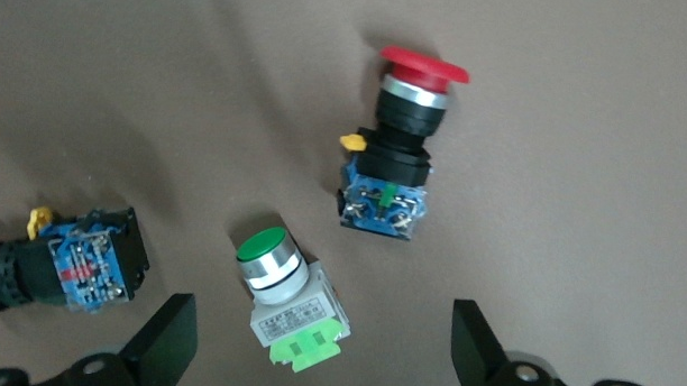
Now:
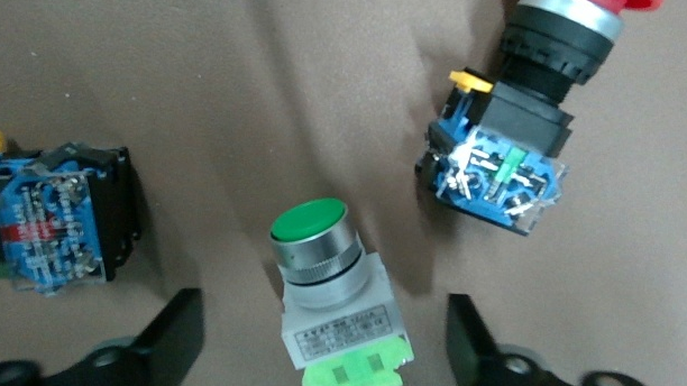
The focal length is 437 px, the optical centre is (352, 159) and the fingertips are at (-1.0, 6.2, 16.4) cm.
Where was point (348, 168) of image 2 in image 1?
[288, 205]
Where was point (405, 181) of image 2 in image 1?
[330, 209]
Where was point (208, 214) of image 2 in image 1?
[193, 247]
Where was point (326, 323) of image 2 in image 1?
[279, 313]
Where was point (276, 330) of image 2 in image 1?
[248, 321]
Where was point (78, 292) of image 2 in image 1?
[111, 309]
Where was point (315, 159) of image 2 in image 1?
[263, 202]
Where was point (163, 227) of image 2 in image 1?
[163, 259]
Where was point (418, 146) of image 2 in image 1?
[336, 182]
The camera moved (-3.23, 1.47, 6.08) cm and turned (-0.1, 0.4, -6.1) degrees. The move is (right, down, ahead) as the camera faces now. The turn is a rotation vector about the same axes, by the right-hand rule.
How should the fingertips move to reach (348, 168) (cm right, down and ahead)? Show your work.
Match in image 1: (288, 205)
Lens distortion: small
With the camera's turn undone = (288, 205) rotated by (0.1, -0.4, 6.1) degrees = (280, 197)
Shift in x = 280 - 348 = -68 px
Pixels from centre = 280 - 352 = -72 px
Depth = (focal length * move right - pixels from centre * move ahead) / shift = (437 * (-3.23) - (-72) * 6.08) / (-68) = (-1411.51 - (-437.76)) / (-68) = -973.75 / (-68) = 14.3 cm
Right of the camera = (x - centre x) * depth / focal length = (348 - 352) * 14.3 / 437 = -0.1 cm
Down from the camera = (y - centre y) * depth / focal length = (168 - 159) * 14.3 / 437 = 0.3 cm
Offset = (right, down, depth) - fingertips = (-0.1, 0.3, 14.3) - (-1.0, 6.2, 16.4) = (0.9, -5.9, -2.1) cm
Would the fingertips close on that exact spot? no
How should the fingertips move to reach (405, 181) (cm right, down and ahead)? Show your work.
Match in image 1: (330, 209)
Lens distortion: small
With the camera's turn undone = (330, 209) rotated by (0.1, -0.4, 6.1) degrees = (322, 205)
Shift in x = 322 - 405 = -83 px
Pixels from centre = 322 - 352 = -30 px
Depth = (focal length * move right - pixels from centre * move ahead) / shift = (437 * (-3.23) - (-30) * 6.08) / (-83) = (-1411.51 - (-182.4)) / (-83) = -1229.11 / (-83) = 14.8 cm
Right of the camera = (x - centre x) * depth / focal length = (405 - 352) * 14.8 / 437 = 1.8 cm
Down from the camera = (y - centre y) * depth / focal length = (181 - 159) * 14.8 / 437 = 0.7 cm
Offset = (right, down, depth) - fingertips = (1.8, 0.7, 14.8) - (-1.0, 6.2, 16.4) = (2.8, -5.5, -1.6) cm
Would the fingertips close on that exact spot? no
